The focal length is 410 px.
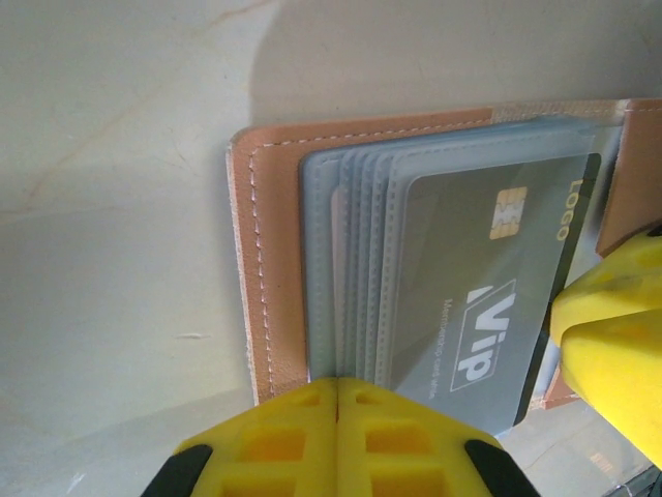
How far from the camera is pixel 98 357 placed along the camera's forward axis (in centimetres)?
7.4

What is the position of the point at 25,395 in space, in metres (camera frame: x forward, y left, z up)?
(0.070, 0.054, -0.026)

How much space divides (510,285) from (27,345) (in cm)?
9.9

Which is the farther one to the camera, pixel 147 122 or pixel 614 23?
pixel 614 23

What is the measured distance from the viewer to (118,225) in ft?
0.218

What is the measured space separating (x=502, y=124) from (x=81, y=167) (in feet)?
0.266

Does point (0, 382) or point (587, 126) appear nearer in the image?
point (0, 382)

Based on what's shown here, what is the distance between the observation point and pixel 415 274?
0.086m

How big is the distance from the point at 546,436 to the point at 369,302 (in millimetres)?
148

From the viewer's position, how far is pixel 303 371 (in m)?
0.090

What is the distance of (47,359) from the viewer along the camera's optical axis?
2.74 inches

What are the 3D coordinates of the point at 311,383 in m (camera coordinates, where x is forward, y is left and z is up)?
(0.087, 0.004, -0.029)

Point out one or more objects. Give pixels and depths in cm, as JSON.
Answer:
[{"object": "card holder", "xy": [271, 260], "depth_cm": 7.6}, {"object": "credit cards", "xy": [476, 300], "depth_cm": 9.6}]

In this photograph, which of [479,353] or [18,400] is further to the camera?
[479,353]

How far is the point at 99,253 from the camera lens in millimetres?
67

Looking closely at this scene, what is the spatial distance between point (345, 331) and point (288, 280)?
0.019m

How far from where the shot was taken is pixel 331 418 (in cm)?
7.2

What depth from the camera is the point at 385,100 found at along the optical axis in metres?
0.080
